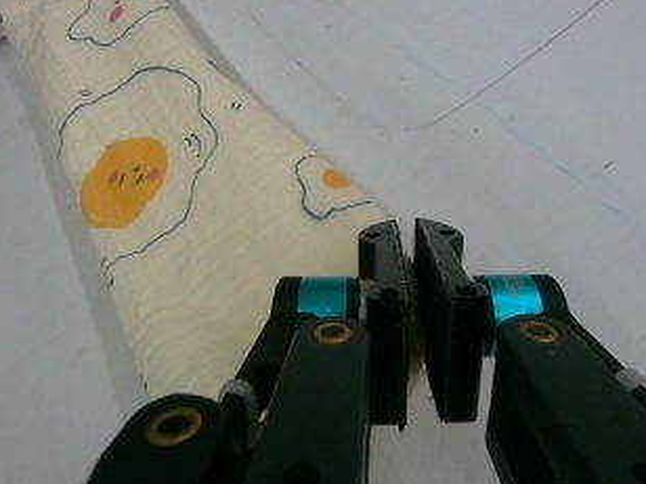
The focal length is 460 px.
[request] How far from the camera would you say the surface at (271, 149) is? In millimeters, please. Reply in plain English.
[reply] From the viewpoint of this photo, the surface at (271, 149) is 168 mm away.
[request] Compute the depth of the surface at (256, 149) in camera coordinates. In millimeters, please. Reply in plain English.
[reply] The distance from the camera to the surface at (256, 149) is 170 mm.
[request] Who is nearer to the camera, the surface at (571, 355) or the surface at (328, 233)? Reply in plain English.
[reply] The surface at (571, 355) and the surface at (328, 233) differ in depth, and the closer of them is the surface at (571, 355).
[request] What's the depth of the surface at (70, 451) in this frame? In millimeters, please. Reply in plain English.
[reply] The z-distance from the camera to the surface at (70, 451) is 155 mm.
[request] What's the length of the vector from the surface at (271, 149) to the surface at (414, 200)? In millimeters, please. Reply in plain English.
[reply] The surface at (414, 200) lies at a distance from the surface at (271, 149) of about 55 mm.
[request] What is the true 3D distance from the surface at (256, 149) to the surface at (315, 384)? In millimeters, please. Reply in plain English.
[reply] Straight-line distance, the surface at (256, 149) to the surface at (315, 384): 124 mm.
